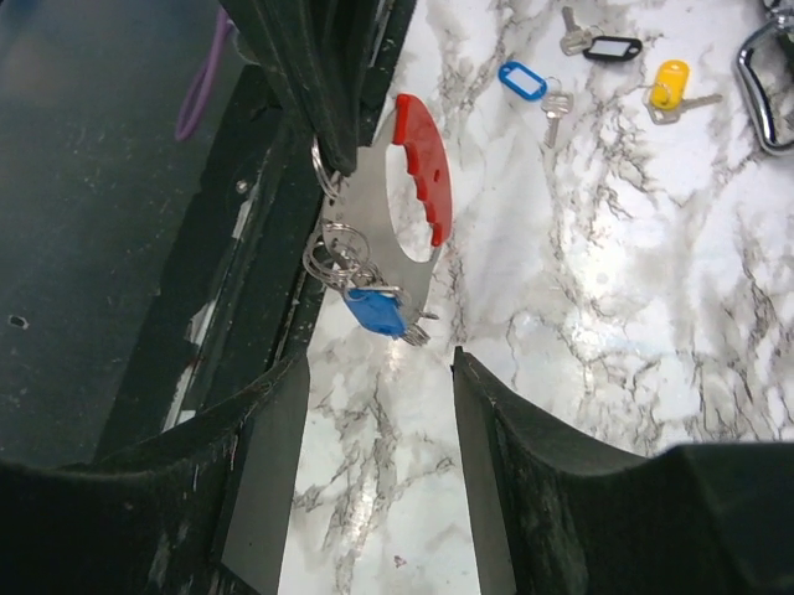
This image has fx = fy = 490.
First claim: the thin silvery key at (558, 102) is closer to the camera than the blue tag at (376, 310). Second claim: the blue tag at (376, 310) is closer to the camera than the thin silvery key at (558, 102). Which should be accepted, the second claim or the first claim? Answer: The second claim.
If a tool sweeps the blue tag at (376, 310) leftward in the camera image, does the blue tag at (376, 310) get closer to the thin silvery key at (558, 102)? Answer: No.
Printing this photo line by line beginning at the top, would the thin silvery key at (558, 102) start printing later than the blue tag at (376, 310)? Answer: No.
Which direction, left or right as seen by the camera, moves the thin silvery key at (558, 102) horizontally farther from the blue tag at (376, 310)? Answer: Right.
